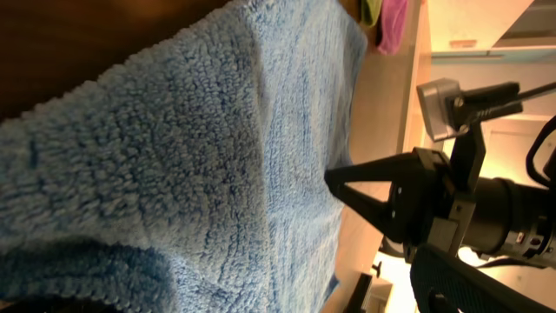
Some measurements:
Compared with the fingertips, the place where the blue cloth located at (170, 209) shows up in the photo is higher.
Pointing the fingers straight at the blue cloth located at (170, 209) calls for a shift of 35 millimeters to the left and 16 millimeters up.
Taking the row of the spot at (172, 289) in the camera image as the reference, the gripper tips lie above it.
